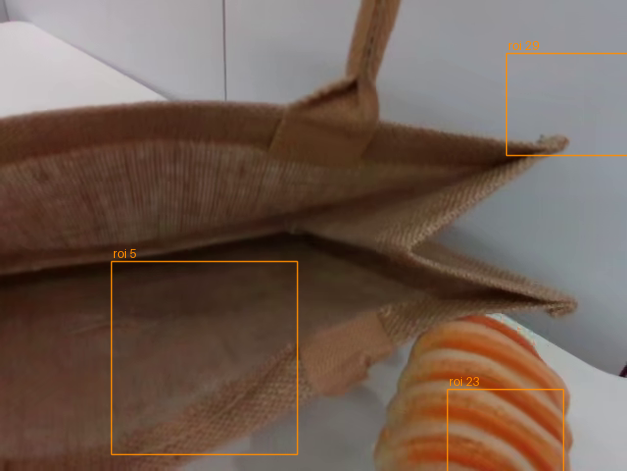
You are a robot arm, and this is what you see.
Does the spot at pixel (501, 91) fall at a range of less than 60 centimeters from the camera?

yes

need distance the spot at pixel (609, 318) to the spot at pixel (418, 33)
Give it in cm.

22.8

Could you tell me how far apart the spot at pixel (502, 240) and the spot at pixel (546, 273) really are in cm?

3.7

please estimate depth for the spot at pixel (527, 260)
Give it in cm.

42.0

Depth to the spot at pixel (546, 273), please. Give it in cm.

41.5

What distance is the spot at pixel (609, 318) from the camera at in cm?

39.8

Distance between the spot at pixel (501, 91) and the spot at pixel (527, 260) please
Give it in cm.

12.1

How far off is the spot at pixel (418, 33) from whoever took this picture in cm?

39.7

